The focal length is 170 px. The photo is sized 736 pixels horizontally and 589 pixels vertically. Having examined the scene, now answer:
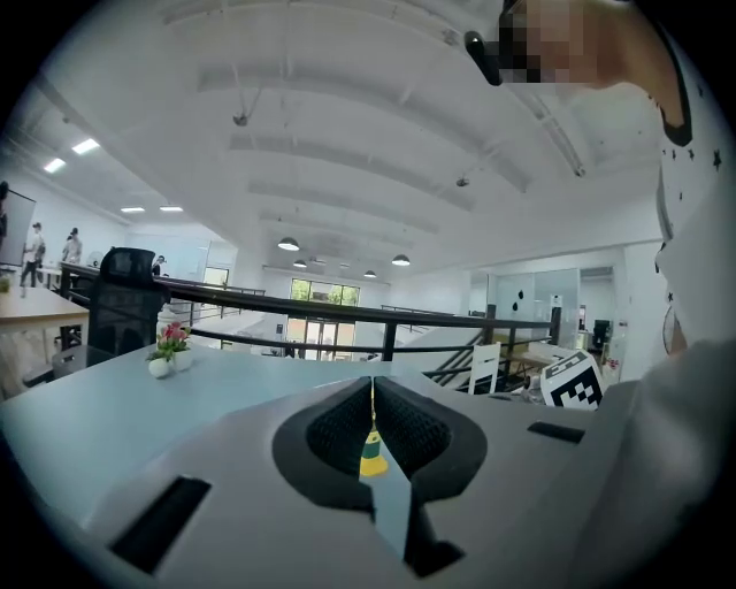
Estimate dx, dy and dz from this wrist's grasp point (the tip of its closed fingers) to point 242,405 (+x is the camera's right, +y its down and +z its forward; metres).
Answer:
(-0.322, 0.229, 0.222)

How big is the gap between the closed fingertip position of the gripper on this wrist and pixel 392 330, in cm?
89.6

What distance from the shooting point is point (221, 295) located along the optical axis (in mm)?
715

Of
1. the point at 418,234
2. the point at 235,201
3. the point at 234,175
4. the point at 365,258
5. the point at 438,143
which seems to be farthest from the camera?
the point at 365,258

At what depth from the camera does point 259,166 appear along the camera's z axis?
279.6 centimetres

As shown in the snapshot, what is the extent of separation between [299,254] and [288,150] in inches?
145.21

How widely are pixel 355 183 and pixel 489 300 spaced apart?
15.625ft

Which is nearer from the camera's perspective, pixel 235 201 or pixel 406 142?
pixel 406 142

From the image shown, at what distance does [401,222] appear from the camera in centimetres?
464.0

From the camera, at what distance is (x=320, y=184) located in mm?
3544

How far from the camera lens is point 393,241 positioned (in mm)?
5671

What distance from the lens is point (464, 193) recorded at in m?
3.19

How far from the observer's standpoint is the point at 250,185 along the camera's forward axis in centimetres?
337.5

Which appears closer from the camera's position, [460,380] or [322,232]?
[460,380]

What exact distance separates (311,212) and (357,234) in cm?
157.8

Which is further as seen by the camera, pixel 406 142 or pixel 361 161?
pixel 361 161

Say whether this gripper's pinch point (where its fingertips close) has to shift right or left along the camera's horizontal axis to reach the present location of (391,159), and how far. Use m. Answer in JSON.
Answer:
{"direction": "right", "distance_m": 0.418}

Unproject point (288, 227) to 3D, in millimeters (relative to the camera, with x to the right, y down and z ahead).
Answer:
(-2556, -2095, 5079)

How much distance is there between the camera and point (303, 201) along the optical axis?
3.99m

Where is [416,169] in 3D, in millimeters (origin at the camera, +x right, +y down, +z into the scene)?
(930, -2348, 2845)

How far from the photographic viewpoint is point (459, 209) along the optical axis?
12.416 feet

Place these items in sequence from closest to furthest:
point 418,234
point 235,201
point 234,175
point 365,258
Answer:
point 234,175 → point 235,201 → point 418,234 → point 365,258

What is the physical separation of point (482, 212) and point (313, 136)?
13.168 ft

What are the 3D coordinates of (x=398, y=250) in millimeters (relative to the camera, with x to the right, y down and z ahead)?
(1098, -1536, 6123)

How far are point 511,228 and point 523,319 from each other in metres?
2.40

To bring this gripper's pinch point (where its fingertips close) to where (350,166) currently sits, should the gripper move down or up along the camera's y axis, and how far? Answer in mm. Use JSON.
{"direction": "up", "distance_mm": 2383}

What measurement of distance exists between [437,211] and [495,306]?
269.7cm
